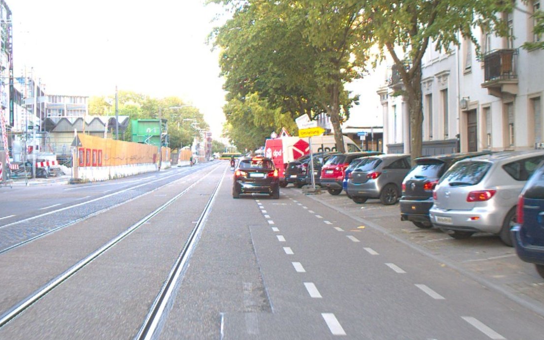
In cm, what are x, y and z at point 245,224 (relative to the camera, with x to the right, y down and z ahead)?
(-62, 121, 1855)

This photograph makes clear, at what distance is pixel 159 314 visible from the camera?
797 cm

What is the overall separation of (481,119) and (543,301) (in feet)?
79.6

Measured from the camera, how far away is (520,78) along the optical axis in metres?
27.6

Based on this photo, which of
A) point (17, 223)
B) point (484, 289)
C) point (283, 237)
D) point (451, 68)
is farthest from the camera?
point (451, 68)

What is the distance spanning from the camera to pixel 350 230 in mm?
17049

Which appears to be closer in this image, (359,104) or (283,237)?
(283,237)

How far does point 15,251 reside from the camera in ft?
43.1

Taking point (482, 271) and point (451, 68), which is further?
point (451, 68)

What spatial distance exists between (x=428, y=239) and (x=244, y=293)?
20.8 feet

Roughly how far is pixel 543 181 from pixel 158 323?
4647 millimetres

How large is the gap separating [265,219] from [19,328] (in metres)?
13.2

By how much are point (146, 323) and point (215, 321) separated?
0.65 metres

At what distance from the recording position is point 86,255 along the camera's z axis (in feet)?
41.9

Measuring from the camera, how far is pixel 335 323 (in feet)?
24.7

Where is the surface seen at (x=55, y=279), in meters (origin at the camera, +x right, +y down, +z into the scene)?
(-2.78, 1.35, 10.16)

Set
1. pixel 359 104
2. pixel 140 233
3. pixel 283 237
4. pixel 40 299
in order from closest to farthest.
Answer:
pixel 40 299 → pixel 283 237 → pixel 140 233 → pixel 359 104

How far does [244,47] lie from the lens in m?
32.6

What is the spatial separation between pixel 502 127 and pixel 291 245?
17.7 m

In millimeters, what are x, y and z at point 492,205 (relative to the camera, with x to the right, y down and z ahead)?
(3490, 539, 12952)

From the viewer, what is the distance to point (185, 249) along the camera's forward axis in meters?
13.4

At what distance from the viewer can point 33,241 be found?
14817 mm

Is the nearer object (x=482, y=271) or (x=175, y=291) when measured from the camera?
(x=175, y=291)
